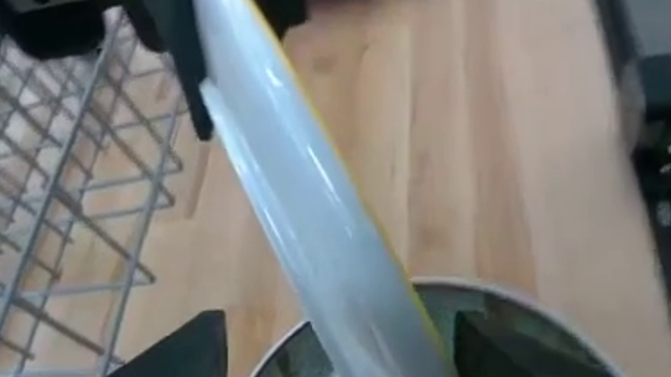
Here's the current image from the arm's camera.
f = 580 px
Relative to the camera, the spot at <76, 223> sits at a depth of 512 millimeters.
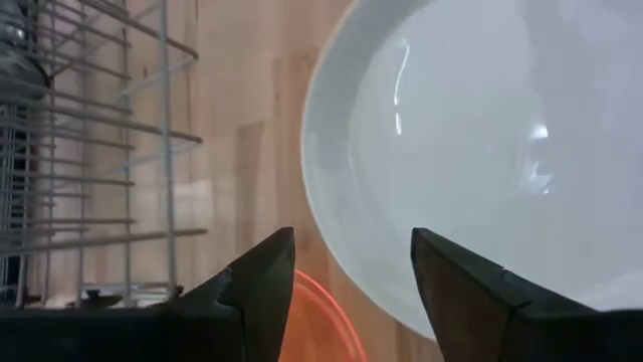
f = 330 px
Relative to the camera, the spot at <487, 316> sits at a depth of 65 millimeters.
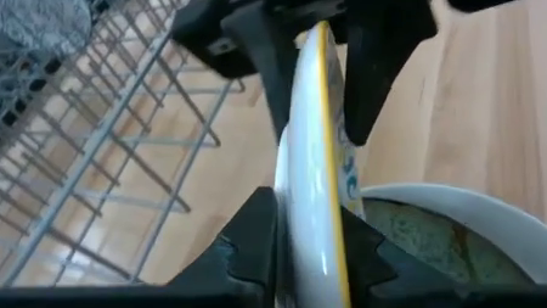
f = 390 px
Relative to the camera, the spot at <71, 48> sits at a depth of 545 millimeters.
